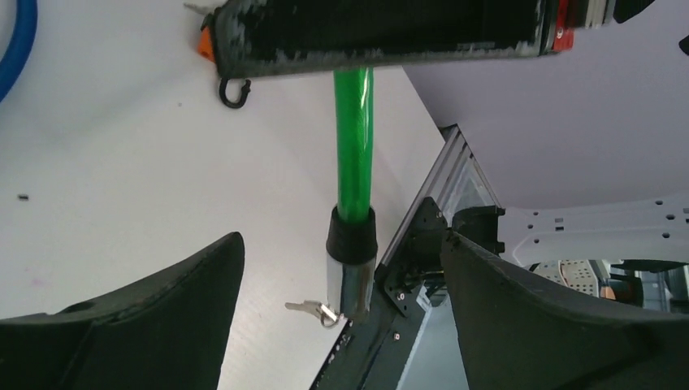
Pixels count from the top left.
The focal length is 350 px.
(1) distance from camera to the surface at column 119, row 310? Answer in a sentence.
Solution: Its depth is about 7.0 cm.
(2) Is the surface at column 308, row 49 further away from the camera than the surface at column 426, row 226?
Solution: no
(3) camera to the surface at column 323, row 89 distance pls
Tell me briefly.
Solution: Depth: 47.8 cm.
